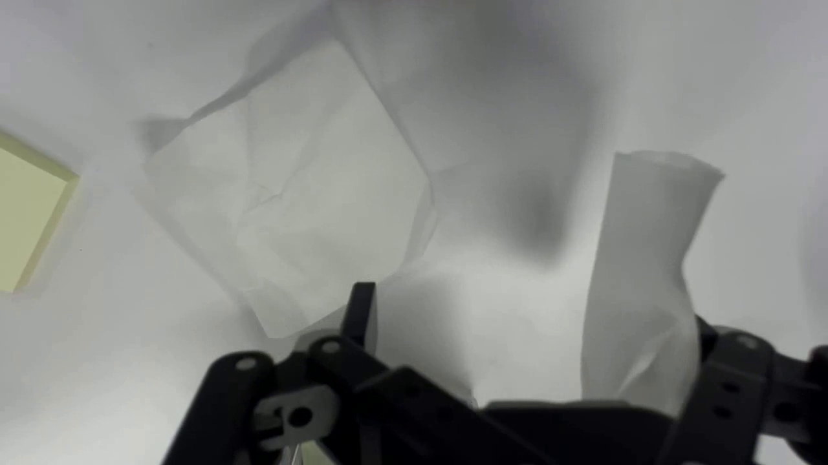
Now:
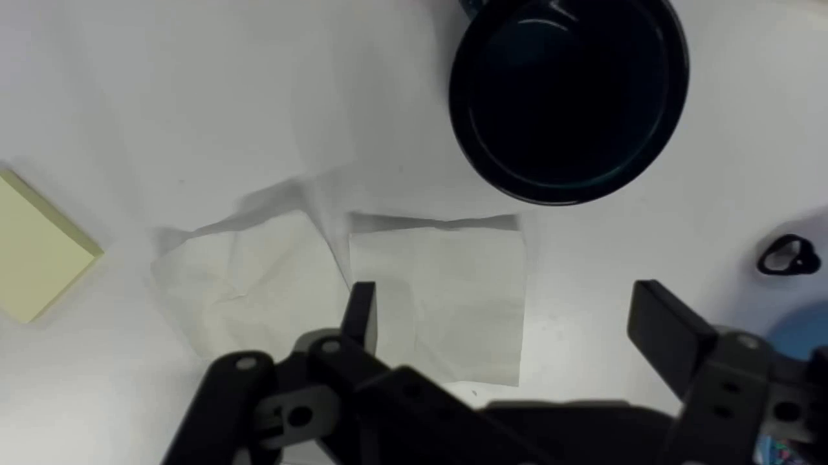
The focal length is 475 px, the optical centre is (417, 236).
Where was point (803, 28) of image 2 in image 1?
out of view
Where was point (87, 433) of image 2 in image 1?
[130, 410]
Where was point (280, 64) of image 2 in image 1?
out of view
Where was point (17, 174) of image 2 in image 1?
out of view
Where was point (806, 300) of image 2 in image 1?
out of view
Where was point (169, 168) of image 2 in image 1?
[131, 22]
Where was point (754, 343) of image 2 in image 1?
on the gripper
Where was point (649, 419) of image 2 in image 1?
on the gripper
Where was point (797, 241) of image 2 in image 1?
out of view
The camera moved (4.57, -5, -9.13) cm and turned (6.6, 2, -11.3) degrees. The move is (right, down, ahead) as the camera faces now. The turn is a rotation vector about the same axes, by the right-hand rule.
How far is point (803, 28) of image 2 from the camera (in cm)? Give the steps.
In image 1: out of view, so can't triangulate
Depth by eye: about 28.2 cm
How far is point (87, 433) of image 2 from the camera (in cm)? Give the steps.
In image 1: (130, 410)
Lens distortion: small
Corrected for the turn = (130, 410) rotated by (-6.6, -2, 11.3) degrees = (57, 413)
Shift in x = 57 - 87 = -30 px
Pixels from centre = 57 - 417 = -360 px
Depth = (focal length * move right - pixels from centre * move ahead) / shift = (475 * 4.57 - (-360) * (-9.13)) / (-30) = (2170.75 - 3286.8) / (-30) = -1116.05 / (-30) = 37.2 cm
